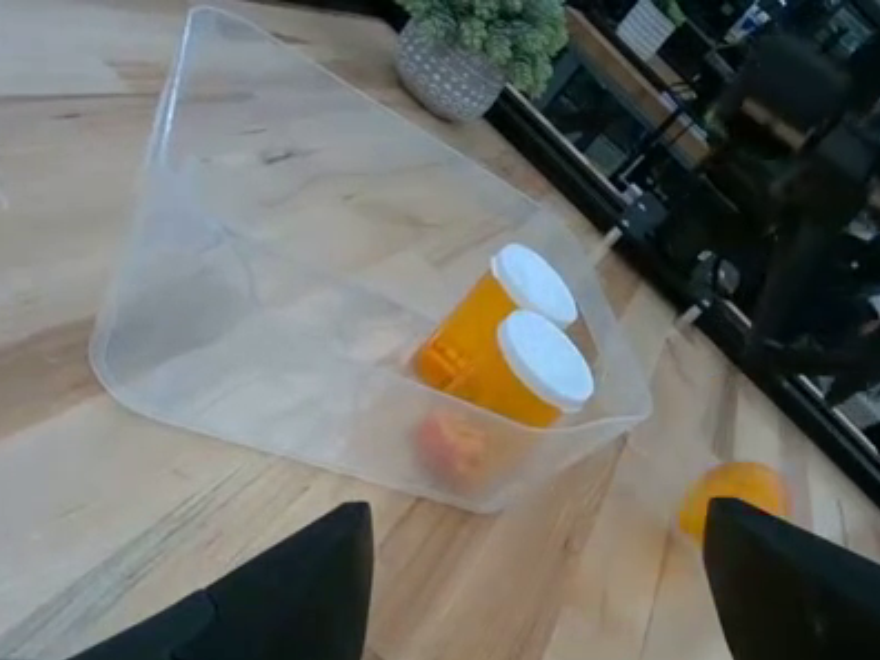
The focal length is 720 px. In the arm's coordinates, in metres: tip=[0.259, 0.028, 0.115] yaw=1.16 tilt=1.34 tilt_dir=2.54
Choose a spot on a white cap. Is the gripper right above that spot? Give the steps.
White cap: at (547, 363)
Going straight down, the gripper lands: below the picture
Gap right in the picture ≈ 0.056 m
Gap up in the picture ≈ 0.154 m
Picture right, in the arm's axes = (cos(yaw), sin(yaw)) = (cos(1.16), sin(1.16)) = (0.399, 0.917)
Picture up, in the arm's axes = (-sin(yaw), cos(yaw)) = (-0.917, 0.399)
Move = gap right · picture right + gap up · picture up = 0.056 · (0.399, 0.917) + 0.154 · (-0.917, 0.399) = (-0.119, 0.113) m
Goal = tip + move = (0.259, 0.028) + (-0.119, 0.113) = (0.140, 0.141) m
Distance to move = √((-0.119)² + 0.113²) = 0.164 m
Lined up (within 0.02 m)? 0.164 ≥ 0.02, so no
